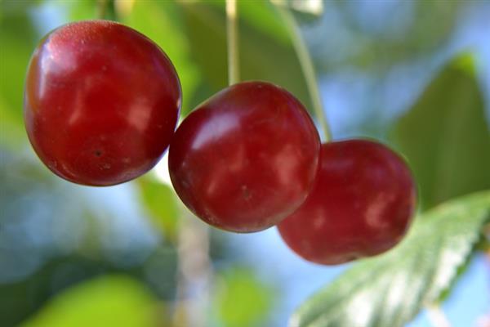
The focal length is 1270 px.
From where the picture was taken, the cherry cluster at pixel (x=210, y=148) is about 15.3 cm away.
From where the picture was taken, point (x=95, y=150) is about 15.0 cm away.
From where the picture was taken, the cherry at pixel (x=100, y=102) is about 14.9 cm away.
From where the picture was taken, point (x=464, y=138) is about 22.7 cm away.
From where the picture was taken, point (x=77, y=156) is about 15.0 cm away.
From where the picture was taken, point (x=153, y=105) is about 15.1 cm away.
